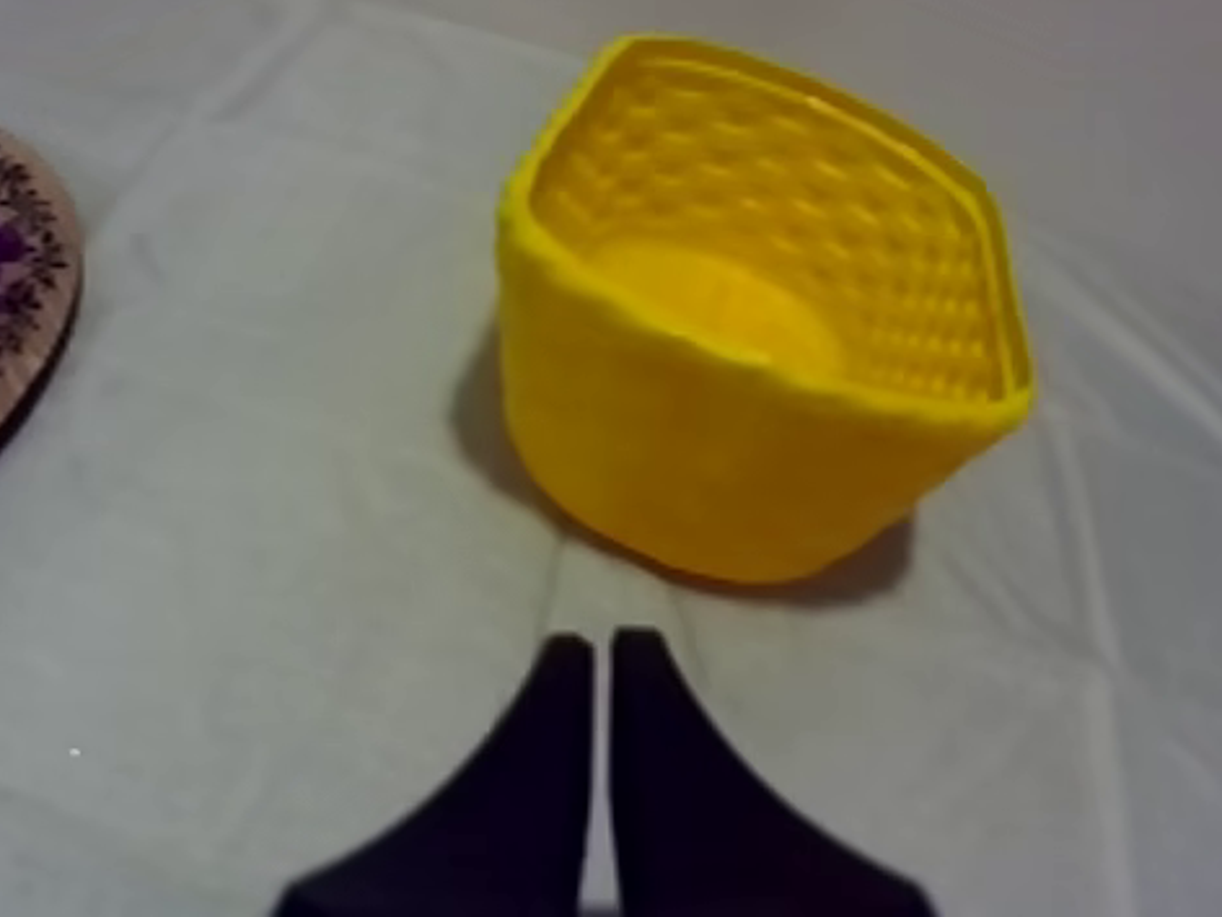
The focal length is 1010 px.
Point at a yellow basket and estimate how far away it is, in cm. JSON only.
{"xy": [798, 309], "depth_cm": 47.1}
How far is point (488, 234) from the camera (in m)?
0.451
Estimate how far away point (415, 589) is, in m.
0.310
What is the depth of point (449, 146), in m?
0.493
